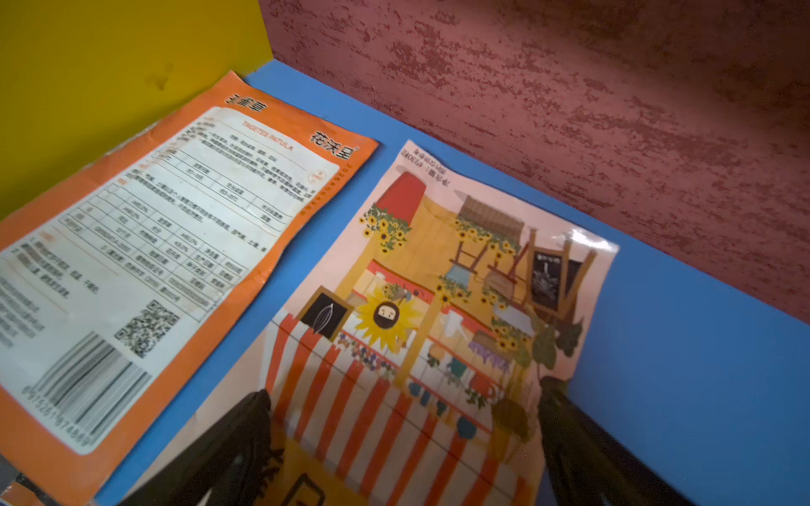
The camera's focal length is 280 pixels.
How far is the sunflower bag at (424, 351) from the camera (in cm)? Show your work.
Physical size: about 10.5 cm
Opposite edges: (283, 305), (540, 390)
Size in the image = sqrt((540 - 283)^2 + (390 - 305)^2) = 271 px
Distance from the camera = focal length * physical size / size in the image = 280 * 10.5 / 271 = 10.8 cm
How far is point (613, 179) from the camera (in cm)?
28.0
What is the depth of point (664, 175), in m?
0.256
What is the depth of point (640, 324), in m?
0.126
